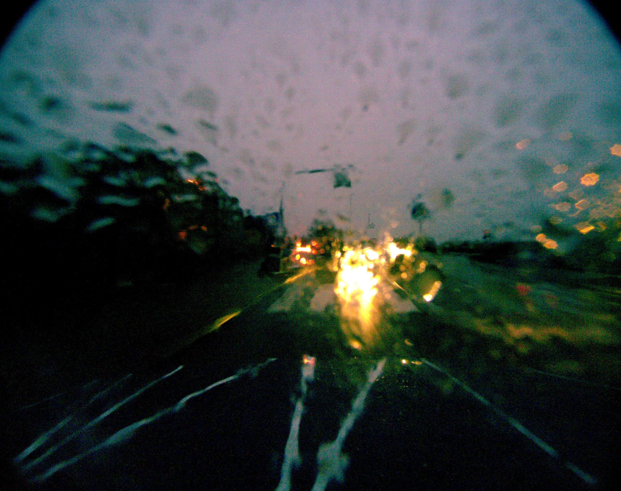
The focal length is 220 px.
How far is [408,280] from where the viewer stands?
9.32 meters

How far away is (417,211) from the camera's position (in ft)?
31.7

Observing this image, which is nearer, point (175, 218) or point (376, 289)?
point (376, 289)

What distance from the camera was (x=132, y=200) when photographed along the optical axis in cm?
1932

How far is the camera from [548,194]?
374 centimetres

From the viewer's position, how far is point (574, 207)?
3.41 metres

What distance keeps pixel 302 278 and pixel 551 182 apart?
31.9 feet

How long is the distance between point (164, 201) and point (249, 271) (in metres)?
12.9

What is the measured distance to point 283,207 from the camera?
11845 mm

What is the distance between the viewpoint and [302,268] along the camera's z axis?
1688 cm

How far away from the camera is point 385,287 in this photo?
862cm

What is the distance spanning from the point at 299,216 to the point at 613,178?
1022 cm

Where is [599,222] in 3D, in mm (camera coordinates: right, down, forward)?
(4265, -380, 3235)

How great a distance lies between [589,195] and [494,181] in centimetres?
121

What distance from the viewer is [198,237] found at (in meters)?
23.2

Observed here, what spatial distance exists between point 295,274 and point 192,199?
16840mm

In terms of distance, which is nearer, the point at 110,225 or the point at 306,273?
the point at 306,273

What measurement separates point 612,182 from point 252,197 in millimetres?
11350

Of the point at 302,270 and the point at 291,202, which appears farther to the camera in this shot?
the point at 302,270

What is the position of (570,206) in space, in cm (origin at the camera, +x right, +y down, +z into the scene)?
(416, -66, 350)

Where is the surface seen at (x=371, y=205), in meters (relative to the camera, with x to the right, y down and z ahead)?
(2.83, -2.00, 10.28)

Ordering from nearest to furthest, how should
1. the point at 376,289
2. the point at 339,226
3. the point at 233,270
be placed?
the point at 376,289
the point at 233,270
the point at 339,226

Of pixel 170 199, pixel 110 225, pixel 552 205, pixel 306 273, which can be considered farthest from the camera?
pixel 170 199
